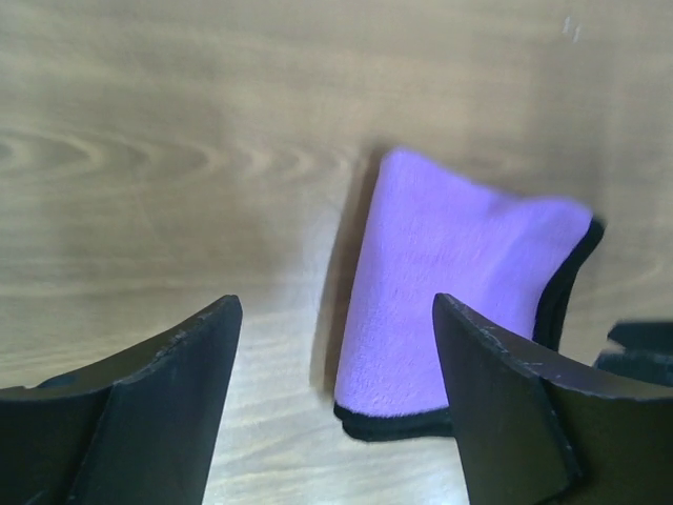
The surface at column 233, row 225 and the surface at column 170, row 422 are 4.9 inches apart.
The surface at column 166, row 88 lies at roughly 7.2 inches from the camera.
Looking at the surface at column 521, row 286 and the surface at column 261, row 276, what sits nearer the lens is the surface at column 261, row 276.
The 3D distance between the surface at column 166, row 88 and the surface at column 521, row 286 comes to 8.9 inches.
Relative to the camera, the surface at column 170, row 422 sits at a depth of 3.5 inches.
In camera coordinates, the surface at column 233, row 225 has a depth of 7.9 inches.
